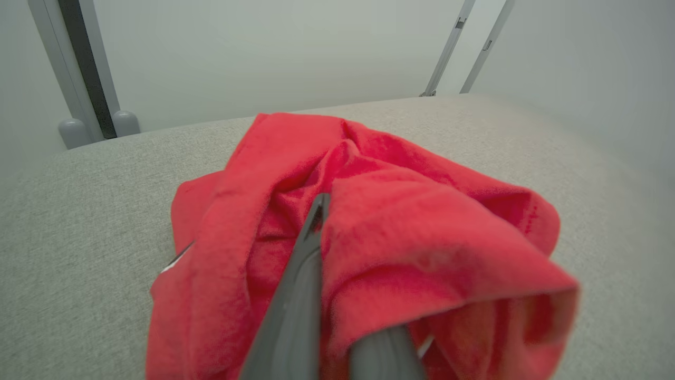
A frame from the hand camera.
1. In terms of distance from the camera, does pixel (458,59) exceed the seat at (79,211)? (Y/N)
Y
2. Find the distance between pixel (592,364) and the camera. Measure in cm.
15.3 cm
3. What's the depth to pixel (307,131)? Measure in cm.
13.2 cm
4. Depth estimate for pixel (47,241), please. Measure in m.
0.157 m
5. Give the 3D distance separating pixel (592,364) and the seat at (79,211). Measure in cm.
36.3 cm
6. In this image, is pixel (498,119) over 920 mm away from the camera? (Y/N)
N
